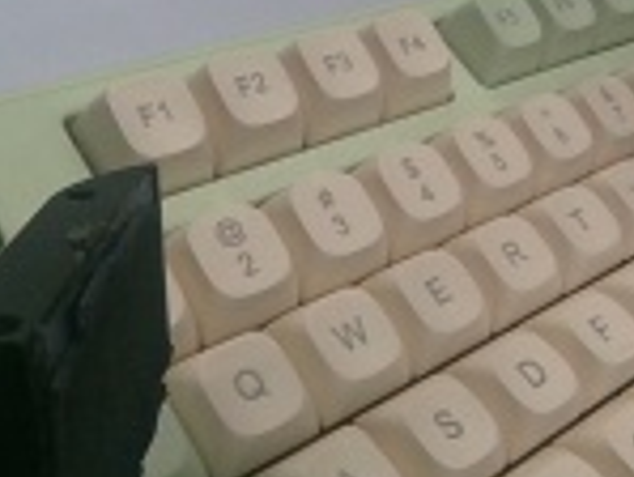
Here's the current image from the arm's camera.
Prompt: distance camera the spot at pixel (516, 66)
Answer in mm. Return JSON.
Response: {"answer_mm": 194}

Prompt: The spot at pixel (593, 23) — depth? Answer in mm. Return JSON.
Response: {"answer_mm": 204}

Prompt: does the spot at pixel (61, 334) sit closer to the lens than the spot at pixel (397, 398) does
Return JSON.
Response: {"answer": true}

